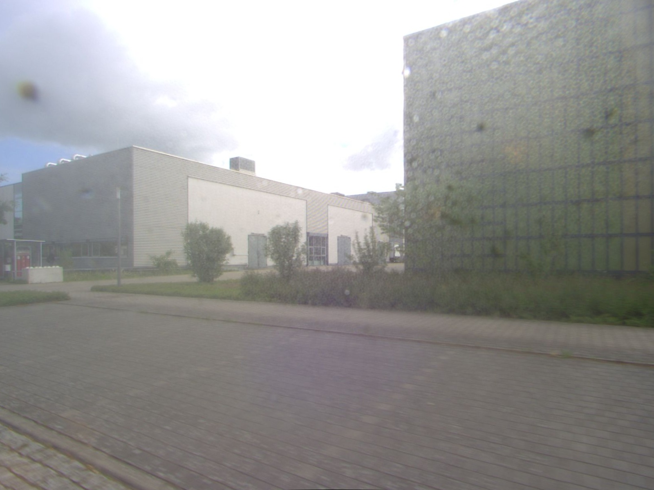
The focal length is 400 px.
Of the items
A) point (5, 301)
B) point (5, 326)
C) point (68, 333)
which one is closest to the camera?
point (68, 333)

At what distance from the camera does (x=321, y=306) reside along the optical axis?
34.7ft

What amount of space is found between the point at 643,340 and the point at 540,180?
31.2 feet

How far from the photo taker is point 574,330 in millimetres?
6964

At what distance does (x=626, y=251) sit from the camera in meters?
13.0

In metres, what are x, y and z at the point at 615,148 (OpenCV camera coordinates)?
(9.62, -3.11, 13.28)

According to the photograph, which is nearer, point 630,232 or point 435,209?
point 435,209

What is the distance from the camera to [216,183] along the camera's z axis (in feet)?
113

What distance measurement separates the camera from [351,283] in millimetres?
11119

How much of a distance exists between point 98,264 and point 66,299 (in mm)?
19863

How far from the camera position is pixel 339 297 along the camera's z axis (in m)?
10.7

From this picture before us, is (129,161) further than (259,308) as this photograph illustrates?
Yes

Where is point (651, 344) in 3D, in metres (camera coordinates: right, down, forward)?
(4.86, 1.43, 5.91)

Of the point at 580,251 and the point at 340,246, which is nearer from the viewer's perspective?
the point at 580,251

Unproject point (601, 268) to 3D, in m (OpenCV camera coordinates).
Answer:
(9.24, 0.77, 13.38)

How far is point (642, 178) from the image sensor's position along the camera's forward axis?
42.2 ft

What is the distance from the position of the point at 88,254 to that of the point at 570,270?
105 ft

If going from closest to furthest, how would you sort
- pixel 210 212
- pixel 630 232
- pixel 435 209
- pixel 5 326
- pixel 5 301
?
pixel 5 326
pixel 435 209
pixel 5 301
pixel 630 232
pixel 210 212

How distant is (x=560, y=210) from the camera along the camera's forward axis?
1409 cm

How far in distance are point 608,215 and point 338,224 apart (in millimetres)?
38754

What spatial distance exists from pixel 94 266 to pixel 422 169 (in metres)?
21.1

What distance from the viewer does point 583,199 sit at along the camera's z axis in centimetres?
1371

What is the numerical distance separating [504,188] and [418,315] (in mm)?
8462
